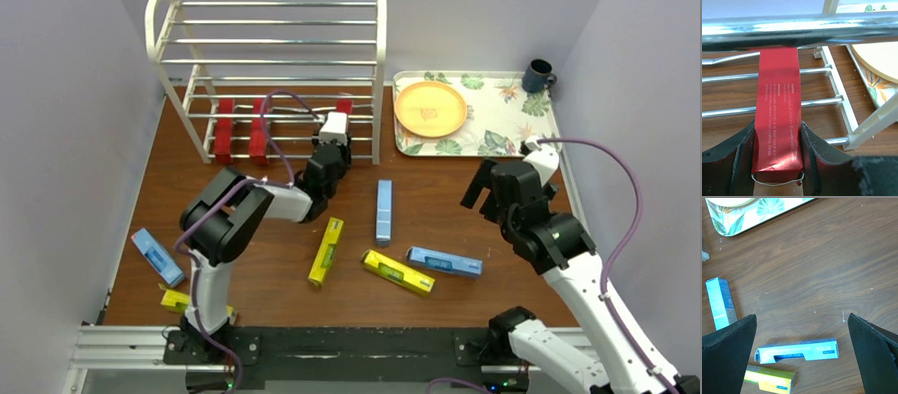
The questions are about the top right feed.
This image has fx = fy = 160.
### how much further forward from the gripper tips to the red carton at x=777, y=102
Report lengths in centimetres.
Around 0.9 centimetres forward.

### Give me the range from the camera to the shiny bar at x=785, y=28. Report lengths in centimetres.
The shiny bar at x=785, y=28 sits about 7.8 centimetres away.

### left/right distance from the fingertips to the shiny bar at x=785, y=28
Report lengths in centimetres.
0.7 centimetres to the right.

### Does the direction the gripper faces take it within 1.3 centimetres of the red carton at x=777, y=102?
no

